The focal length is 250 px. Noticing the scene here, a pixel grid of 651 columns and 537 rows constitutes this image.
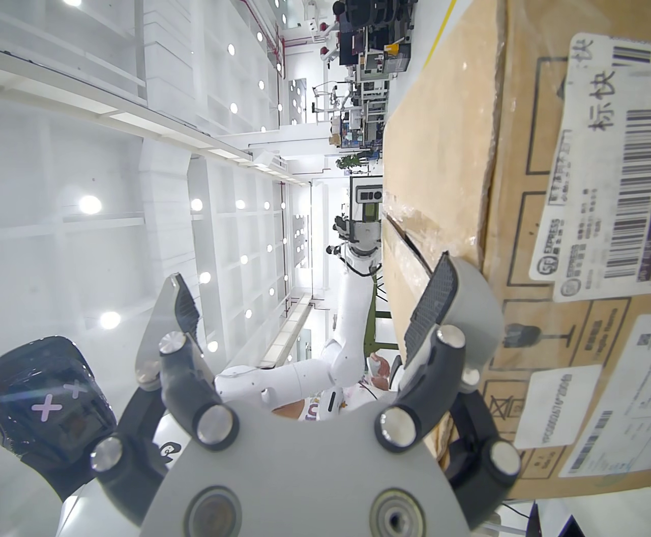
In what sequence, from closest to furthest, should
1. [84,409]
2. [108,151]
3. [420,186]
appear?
[420,186]
[84,409]
[108,151]

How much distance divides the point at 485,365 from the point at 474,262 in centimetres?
3.5

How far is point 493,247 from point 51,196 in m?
4.02

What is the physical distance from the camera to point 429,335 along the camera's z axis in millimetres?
75

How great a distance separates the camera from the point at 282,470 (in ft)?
0.16

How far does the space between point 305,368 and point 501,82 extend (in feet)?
2.05

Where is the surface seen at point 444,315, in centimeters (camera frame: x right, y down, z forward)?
(4.1, 1.9, 7.6)

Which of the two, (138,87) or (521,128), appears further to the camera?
(138,87)

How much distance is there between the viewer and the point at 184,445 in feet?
1.07

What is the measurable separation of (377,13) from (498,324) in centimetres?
449.3

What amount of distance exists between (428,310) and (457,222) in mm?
38

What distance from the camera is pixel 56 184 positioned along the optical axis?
8.598 feet

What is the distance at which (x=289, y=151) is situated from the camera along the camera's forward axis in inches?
213.97

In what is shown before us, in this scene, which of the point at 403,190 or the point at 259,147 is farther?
the point at 259,147

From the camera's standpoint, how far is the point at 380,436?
53 mm

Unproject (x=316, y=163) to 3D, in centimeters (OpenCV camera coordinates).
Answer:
(-1.4, -247.4, 661.6)

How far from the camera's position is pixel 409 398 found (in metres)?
0.06

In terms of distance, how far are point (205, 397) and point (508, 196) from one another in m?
0.10

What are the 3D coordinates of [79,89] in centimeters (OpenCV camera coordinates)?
(-292.7, -203.0, 272.7)

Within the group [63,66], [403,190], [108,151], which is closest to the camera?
[403,190]

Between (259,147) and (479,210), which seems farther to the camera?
(259,147)

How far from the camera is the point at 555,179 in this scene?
61 millimetres

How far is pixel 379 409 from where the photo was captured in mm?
61
